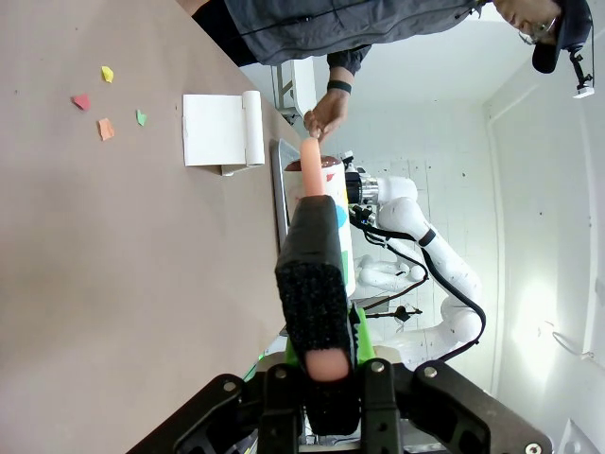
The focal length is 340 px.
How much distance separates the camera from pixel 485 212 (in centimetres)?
396.9

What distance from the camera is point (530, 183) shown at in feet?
9.730

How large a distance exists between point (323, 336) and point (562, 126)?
3.183 metres

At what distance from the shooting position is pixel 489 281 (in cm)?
398.9

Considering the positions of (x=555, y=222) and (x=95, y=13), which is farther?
(x=555, y=222)

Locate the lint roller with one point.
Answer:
[325,185]

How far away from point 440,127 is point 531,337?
2811 mm

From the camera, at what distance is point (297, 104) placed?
135.2cm

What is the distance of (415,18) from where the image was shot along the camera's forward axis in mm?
623

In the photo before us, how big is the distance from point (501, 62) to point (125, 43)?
11.709 feet

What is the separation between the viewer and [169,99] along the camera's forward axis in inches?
15.30

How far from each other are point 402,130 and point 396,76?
3.065 ft

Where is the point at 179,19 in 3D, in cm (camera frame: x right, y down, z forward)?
(-18.6, -32.2, 39.0)

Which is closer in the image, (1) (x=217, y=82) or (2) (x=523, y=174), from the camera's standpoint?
(1) (x=217, y=82)

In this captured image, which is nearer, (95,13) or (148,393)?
(95,13)

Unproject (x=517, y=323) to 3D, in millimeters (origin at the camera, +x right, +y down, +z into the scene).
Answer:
(2411, 917, 3390)

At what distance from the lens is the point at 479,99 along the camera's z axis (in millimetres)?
3636

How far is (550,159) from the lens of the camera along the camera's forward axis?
2.512 m
